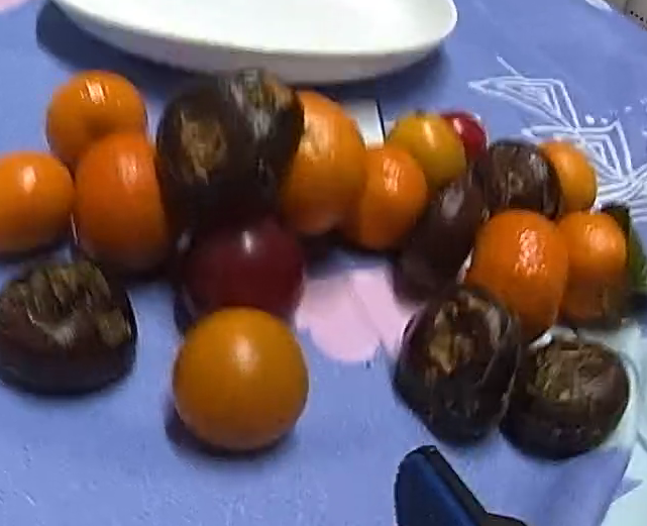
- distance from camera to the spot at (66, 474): 14.7 centimeters
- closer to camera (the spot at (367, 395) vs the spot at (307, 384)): The spot at (307, 384)
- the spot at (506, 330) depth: 17.7 centimeters
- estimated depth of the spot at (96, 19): 27.4 centimeters
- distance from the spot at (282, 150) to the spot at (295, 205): 2.7 centimeters
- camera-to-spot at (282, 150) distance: 17.4 centimeters
